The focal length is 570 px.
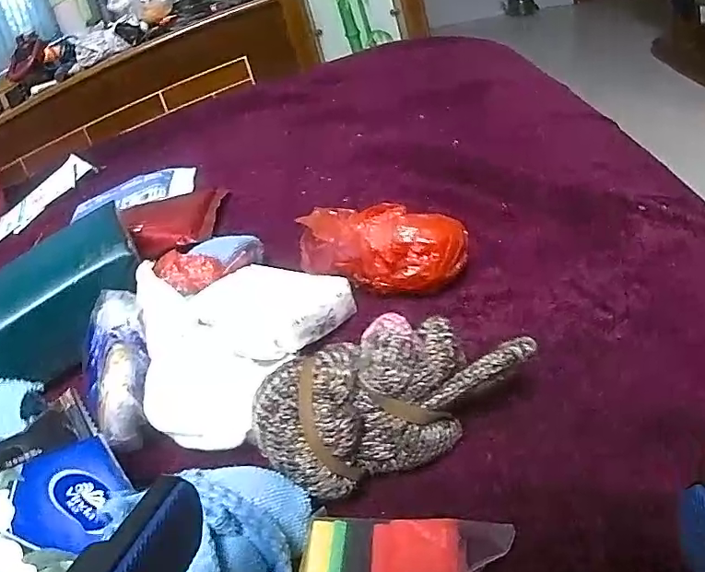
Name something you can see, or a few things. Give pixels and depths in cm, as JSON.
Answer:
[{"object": "red plastic bag", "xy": [388, 241], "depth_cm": 24.1}, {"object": "brown knit glove", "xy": [370, 403], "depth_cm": 16.6}]

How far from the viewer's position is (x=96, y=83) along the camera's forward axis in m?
1.108

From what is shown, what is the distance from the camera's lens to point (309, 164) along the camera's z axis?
0.426 metres

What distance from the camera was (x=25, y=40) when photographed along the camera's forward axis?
113.8 cm

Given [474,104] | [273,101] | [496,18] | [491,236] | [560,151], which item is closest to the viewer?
[491,236]

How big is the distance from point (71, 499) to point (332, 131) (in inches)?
14.88

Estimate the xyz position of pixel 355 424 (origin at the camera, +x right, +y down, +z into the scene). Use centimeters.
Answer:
(0.0, 3.9, 15.8)

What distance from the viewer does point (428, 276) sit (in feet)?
0.784

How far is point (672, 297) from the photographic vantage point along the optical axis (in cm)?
20.3

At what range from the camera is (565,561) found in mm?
137

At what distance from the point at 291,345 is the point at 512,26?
4046 mm

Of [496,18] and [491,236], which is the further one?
[496,18]

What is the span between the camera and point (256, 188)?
417mm

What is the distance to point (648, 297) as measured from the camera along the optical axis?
207 mm

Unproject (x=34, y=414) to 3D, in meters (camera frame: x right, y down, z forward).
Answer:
(-0.152, 0.057, 0.233)

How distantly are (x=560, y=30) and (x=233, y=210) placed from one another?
11.907 ft

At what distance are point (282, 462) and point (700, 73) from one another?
286.0 centimetres
